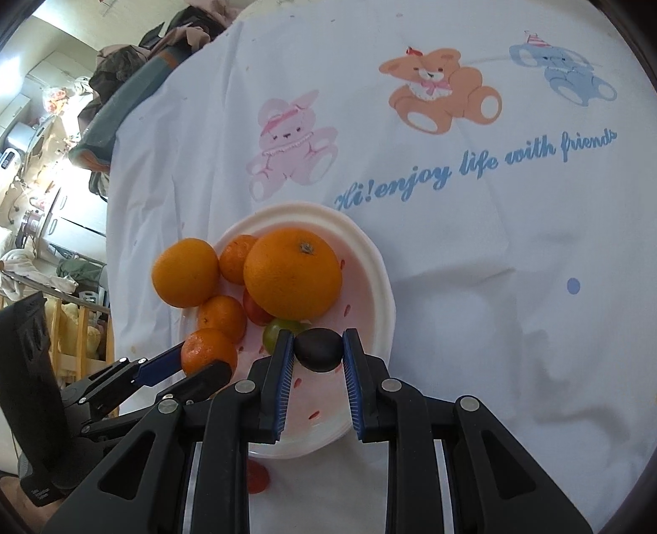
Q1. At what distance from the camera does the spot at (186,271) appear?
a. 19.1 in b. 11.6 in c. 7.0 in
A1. c

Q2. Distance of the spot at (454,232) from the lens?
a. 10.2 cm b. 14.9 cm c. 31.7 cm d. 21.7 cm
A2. b

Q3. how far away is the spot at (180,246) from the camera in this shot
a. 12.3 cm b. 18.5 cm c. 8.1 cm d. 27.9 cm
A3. b

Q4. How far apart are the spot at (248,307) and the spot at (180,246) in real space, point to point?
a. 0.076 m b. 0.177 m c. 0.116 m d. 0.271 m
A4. a

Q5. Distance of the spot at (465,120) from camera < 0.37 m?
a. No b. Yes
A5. b

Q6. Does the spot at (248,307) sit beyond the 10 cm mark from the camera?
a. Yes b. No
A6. a

